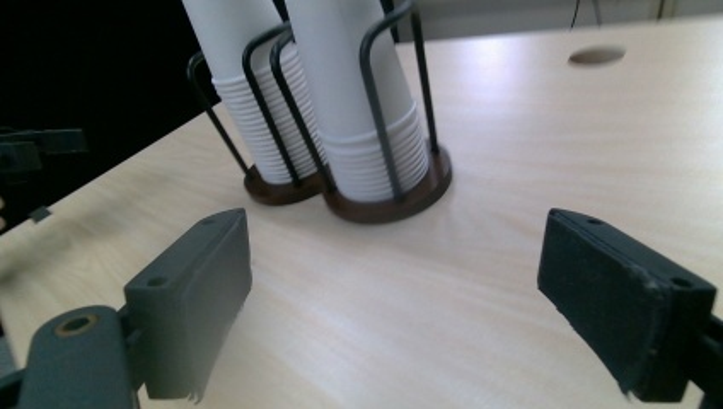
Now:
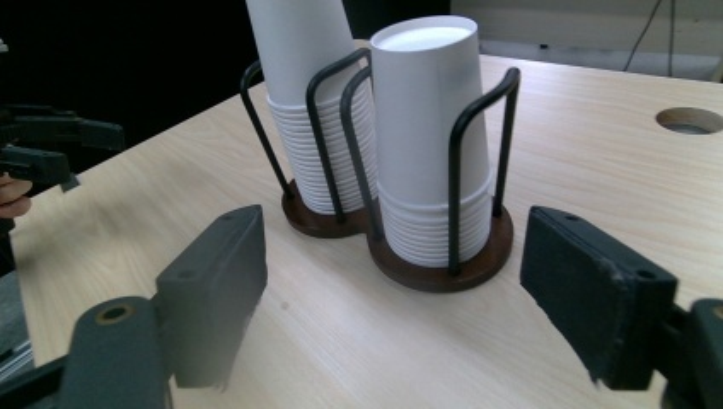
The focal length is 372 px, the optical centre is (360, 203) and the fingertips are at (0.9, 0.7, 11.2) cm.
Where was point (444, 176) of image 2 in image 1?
[365, 102]
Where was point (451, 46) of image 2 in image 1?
out of view
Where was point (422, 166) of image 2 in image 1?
[345, 97]
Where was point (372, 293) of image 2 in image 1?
[330, 236]
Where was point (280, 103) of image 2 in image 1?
[222, 78]
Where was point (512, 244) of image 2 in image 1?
[452, 175]
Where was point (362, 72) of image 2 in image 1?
[286, 35]
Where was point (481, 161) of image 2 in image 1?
[400, 90]
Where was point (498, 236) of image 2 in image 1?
[438, 170]
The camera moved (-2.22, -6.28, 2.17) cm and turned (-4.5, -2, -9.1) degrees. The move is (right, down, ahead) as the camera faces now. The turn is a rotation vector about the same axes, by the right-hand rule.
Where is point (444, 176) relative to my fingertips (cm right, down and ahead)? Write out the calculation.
Same point in image 1: (365, 102)
Lens distortion: small
With the camera's turn undone = (365, 102) rotated by (4.5, 2, 9.1) degrees = (397, 73)
Parallax in y = 73 - 176 = -103 px
Pixels from centre = 73 - 203 = -130 px
Depth = (focal length * move down - pixels from centre * move ahead) / parallax = (372 * (-6.28) - (-130) * 2.17) / (-103) = (-2336.16 - (-282.1)) / (-103) = -2054.06 / (-103) = 19.9 cm
Right of the camera = (x - centre x) * depth / focal length = (444 - 360) * 19.9 / 372 = 4.5 cm
Down from the camera = (y - centre y) * depth / focal length = (176 - 203) * 19.9 / 372 = -1.4 cm
From the fingertips = (right, down, depth) - fingertips = (4.5, -1.4, 19.9) - (0.9, 0.7, 11.2) = (3.6, -2.1, 8.7) cm
Between the fingers? no
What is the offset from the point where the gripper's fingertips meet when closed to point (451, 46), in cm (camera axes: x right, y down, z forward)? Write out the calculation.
Same point in image 1: out of view, so can't triangulate
Depth ≈ 17.1 cm
Right of the camera = (x - centre x) * depth / focal length = (451 - 360) * 17.1 / 372 = 4.2 cm
Down from the camera = (y - centre y) * depth / focal length = (46 - 203) * 17.1 / 372 = -7.2 cm
From the fingertips = (right, down, depth) - fingertips = (4.2, -7.2, 17.1) - (0.9, 0.7, 11.2) = (3.3, -7.9, 5.9) cm
Between the fingers? no
